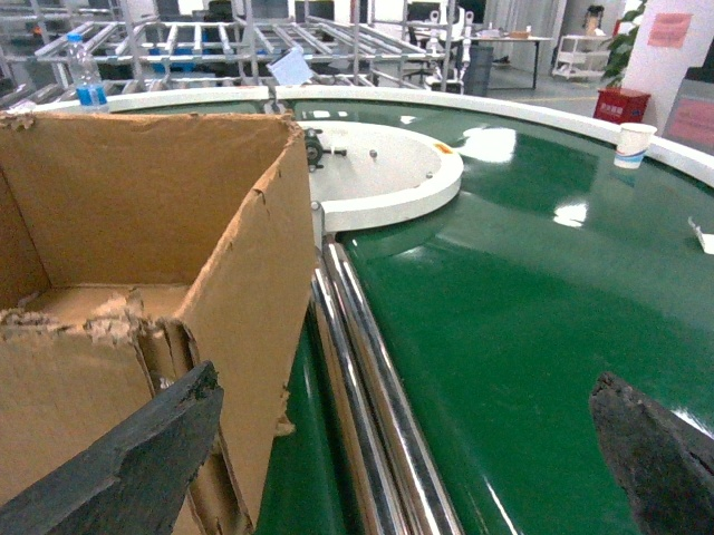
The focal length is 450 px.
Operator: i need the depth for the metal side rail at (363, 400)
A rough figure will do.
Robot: roughly 40 cm
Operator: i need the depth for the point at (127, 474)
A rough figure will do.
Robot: roughly 7 cm
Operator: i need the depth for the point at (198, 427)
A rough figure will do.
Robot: roughly 9 cm
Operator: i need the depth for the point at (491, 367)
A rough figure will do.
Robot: roughly 44 cm
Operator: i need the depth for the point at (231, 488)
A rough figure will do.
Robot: roughly 22 cm
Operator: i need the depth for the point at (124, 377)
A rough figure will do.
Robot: roughly 15 cm
